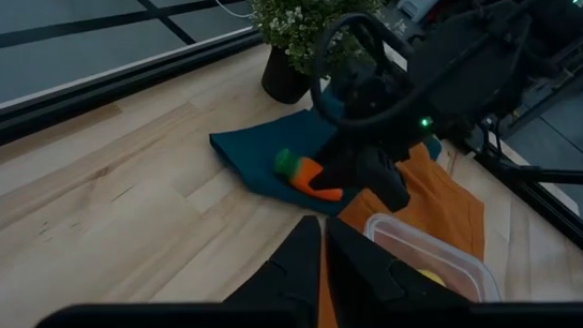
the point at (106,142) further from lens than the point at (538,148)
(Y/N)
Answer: N
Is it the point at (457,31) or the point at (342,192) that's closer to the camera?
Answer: the point at (457,31)
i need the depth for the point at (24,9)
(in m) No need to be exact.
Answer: 1.62 meters
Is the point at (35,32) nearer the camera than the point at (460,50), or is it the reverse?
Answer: the point at (460,50)
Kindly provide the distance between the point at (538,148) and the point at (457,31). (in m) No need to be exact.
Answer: 3.72 meters
